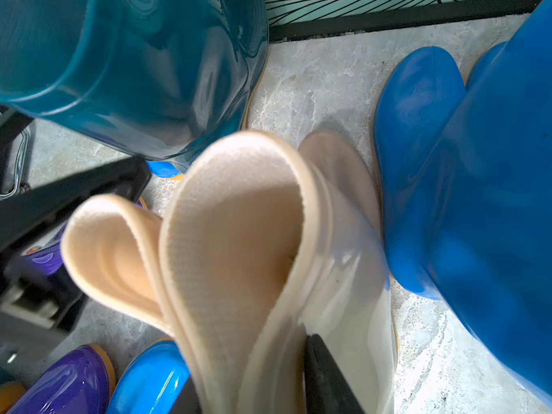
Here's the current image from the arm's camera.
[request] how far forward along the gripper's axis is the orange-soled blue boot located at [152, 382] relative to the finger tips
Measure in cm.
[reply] 10.5 cm
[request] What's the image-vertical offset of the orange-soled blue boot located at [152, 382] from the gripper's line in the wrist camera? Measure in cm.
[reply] down by 19.6 cm
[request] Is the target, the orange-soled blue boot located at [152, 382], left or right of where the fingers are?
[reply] left
